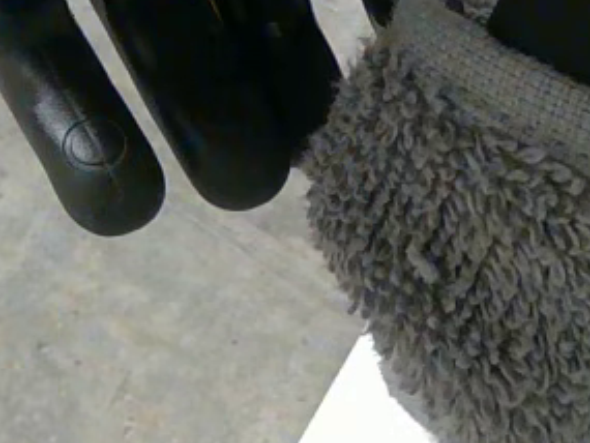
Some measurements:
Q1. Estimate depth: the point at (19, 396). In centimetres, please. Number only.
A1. 61.2

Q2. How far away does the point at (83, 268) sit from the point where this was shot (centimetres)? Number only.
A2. 63.6

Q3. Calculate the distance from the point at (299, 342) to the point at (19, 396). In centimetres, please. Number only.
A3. 21.9

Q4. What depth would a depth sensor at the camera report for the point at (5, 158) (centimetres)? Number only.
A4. 63.1

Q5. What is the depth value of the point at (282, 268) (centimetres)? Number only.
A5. 67.8

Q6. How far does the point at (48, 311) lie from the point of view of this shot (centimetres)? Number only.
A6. 62.5

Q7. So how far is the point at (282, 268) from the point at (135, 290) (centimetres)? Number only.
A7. 12.1

